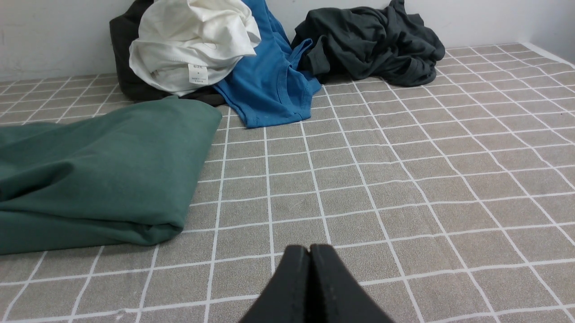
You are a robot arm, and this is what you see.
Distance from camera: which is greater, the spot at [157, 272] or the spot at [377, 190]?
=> spot at [377, 190]
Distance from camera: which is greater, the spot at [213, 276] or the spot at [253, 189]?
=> spot at [253, 189]
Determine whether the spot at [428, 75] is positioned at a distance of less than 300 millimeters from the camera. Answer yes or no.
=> no
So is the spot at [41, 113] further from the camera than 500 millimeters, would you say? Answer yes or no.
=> yes
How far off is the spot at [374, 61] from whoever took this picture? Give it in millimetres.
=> 629
